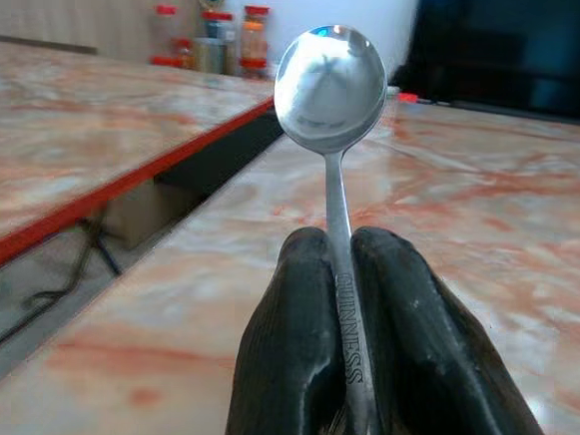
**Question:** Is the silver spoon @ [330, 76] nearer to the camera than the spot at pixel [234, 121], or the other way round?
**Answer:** silver spoon @ [330, 76]

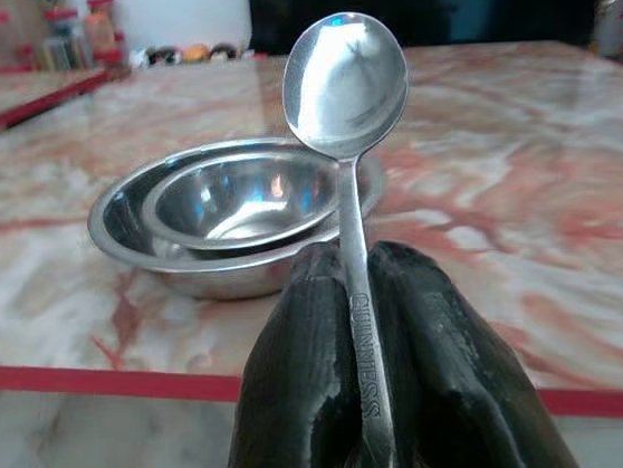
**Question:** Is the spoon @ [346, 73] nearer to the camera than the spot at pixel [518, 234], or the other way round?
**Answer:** spoon @ [346, 73]

